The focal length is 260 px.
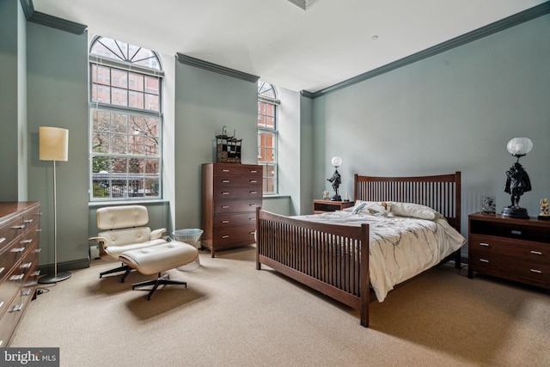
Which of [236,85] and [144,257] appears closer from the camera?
[144,257]

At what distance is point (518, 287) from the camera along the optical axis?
9.04 ft

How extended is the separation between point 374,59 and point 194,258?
157 inches

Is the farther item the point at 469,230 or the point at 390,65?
the point at 390,65

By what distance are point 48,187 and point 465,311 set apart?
4690 millimetres

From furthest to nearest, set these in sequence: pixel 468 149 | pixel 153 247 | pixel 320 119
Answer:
pixel 320 119, pixel 468 149, pixel 153 247

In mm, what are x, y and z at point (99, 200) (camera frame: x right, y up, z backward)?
(-2666, -261, -3900)

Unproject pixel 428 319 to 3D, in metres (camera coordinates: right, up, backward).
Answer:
(1.29, -1.14, -2.17)

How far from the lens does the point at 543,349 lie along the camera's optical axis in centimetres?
177

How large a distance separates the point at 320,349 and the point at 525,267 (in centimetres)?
245

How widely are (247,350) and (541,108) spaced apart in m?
4.00

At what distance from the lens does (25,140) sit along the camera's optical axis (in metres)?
2.95

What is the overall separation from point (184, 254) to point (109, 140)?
8.21ft

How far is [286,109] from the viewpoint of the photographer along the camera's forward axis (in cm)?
590

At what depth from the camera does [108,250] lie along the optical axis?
2893 mm

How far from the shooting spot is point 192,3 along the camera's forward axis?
2.86 metres

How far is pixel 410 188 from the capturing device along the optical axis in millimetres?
4004

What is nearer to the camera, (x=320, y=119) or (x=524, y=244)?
(x=524, y=244)

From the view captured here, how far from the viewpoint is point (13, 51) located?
2605mm

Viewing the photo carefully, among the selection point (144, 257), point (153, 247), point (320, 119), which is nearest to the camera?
point (144, 257)

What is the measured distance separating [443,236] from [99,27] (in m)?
5.12

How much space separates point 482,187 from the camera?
3369 millimetres

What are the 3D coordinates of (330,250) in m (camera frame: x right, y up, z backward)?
(0.51, -0.62, -2.38)
